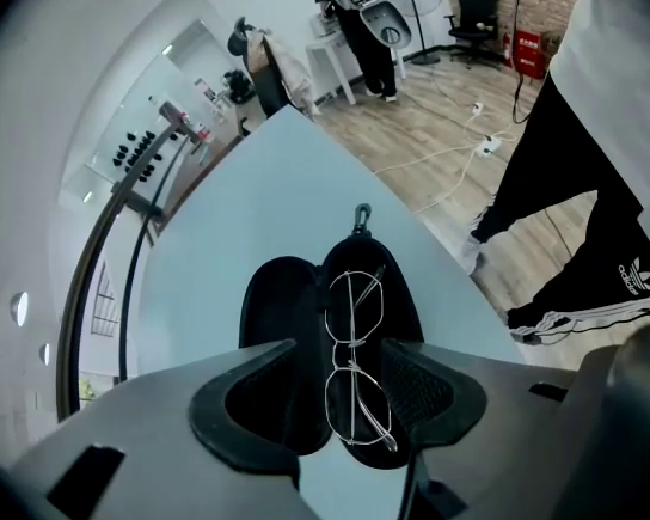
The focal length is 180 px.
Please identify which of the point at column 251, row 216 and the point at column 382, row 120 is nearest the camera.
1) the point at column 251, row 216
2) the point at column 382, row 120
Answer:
1) the point at column 251, row 216
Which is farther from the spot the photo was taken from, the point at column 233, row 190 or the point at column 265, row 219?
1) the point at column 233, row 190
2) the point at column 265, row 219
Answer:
1) the point at column 233, row 190
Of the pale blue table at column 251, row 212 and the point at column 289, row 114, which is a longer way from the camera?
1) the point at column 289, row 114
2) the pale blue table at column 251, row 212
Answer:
1) the point at column 289, row 114
